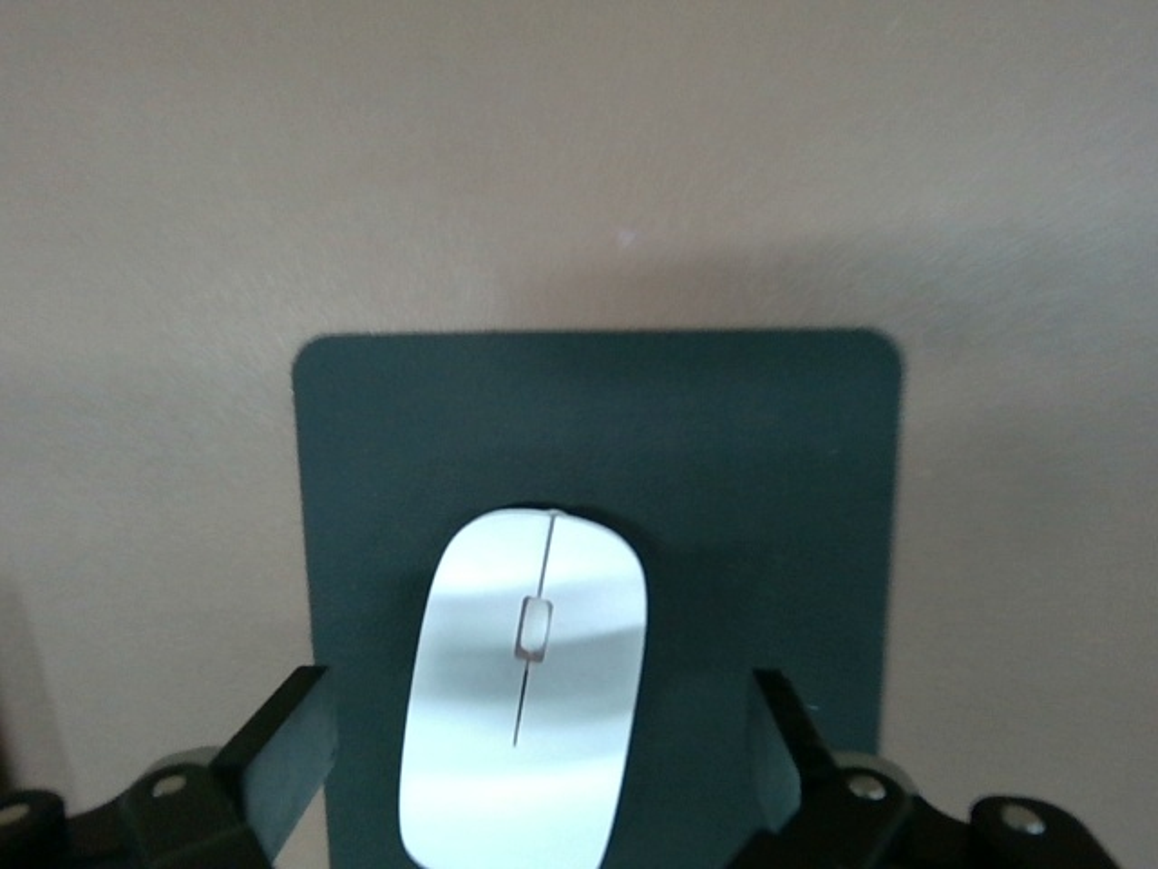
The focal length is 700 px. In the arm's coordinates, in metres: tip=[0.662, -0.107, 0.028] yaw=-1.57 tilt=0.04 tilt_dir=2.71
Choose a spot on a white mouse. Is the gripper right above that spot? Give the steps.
White mouse: at (529, 661)
Going straight down, the gripper lands at: (544, 682)
Offset right in the picture ≈ -0.004 m
Offset up in the picture ≈ 0.005 m
Picture right, in the arm's axes = (cos(yaw), sin(yaw)) = (cos(-1.57), sin(-1.57)) = (0.001, -1.000)
Picture up, in the arm's axes = (-sin(yaw), cos(yaw)) = (1.000, 0.001)
Move = offset right × picture right + offset up × picture up = -0.004 × (0.001, -1.000) + 0.005 × (1.000, 0.001) = (0.005, 0.004) m
Goal = tip + move = (0.662, -0.107) + (0.005, 0.004) = (0.667, -0.103) m
Distance to move = √(0.005² + 0.004²) = 0.006 m
Lined up (within 0.02 m)? 0.006 < 0.02, so yes
